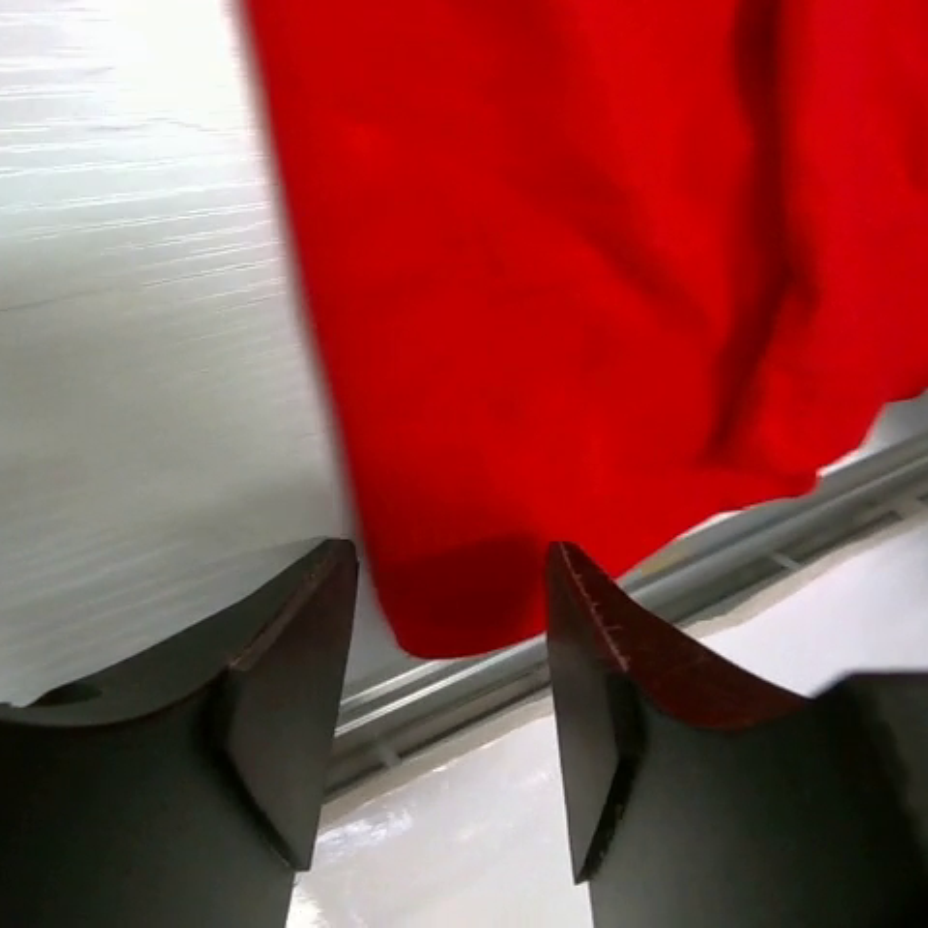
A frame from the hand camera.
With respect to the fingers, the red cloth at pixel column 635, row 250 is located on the right.
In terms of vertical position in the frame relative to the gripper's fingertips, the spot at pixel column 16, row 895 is further down.
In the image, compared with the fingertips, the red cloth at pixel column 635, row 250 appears higher.
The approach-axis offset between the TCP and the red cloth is 2 inches.
